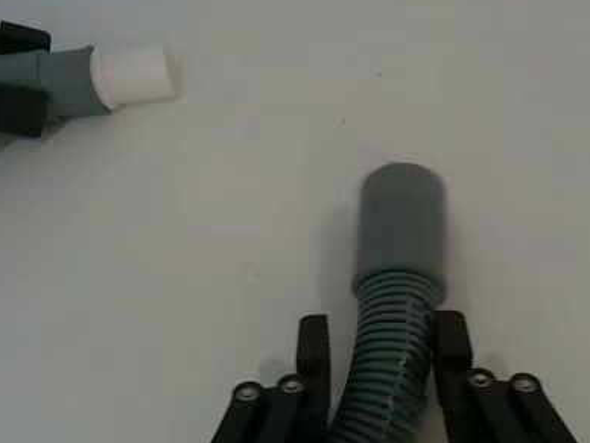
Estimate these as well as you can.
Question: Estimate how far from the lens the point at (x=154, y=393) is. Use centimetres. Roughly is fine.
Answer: 17 cm

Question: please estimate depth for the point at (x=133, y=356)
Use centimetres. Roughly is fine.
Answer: 18 cm

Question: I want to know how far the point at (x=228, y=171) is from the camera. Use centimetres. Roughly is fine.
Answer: 21 cm

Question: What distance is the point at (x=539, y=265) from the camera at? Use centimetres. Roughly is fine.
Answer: 17 cm

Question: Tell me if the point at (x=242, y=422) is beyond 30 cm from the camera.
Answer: No

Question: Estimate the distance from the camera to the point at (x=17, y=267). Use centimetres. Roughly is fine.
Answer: 20 cm

